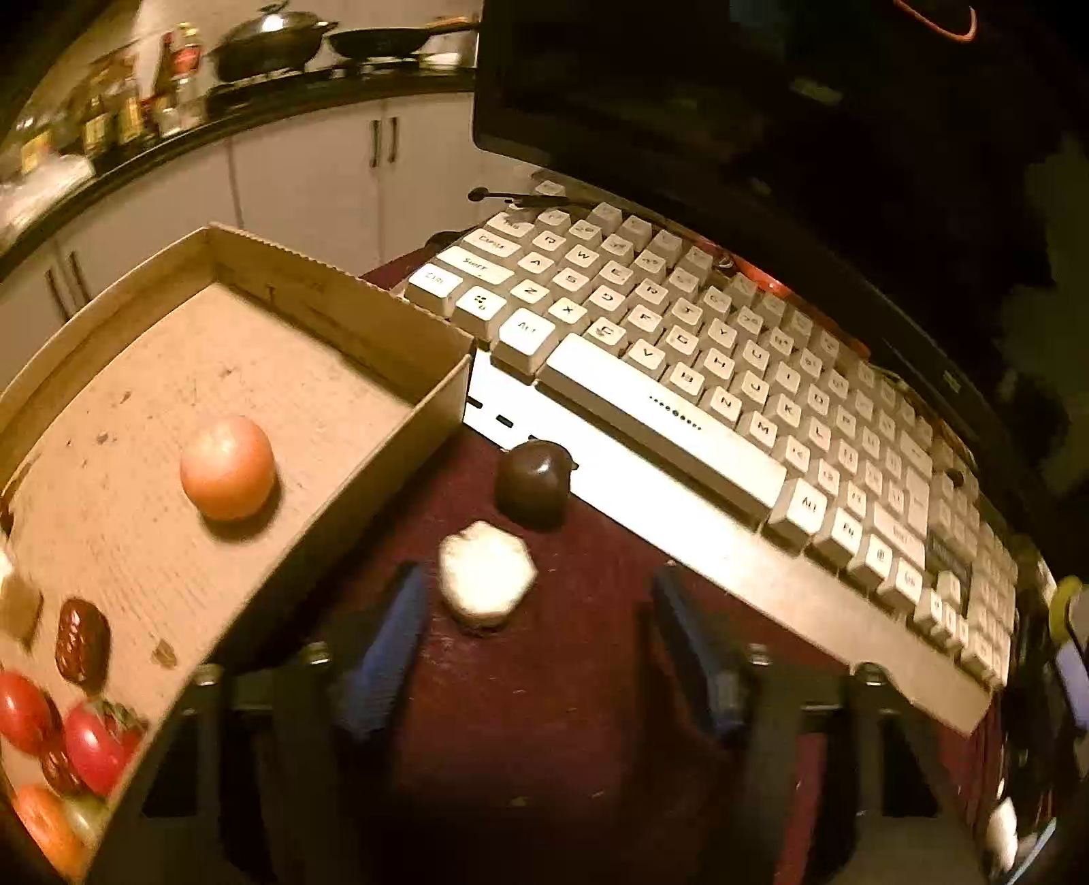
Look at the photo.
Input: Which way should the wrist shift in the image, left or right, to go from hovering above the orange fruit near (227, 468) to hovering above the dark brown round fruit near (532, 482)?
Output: right
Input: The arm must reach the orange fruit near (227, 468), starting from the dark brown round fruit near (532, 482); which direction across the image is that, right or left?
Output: left
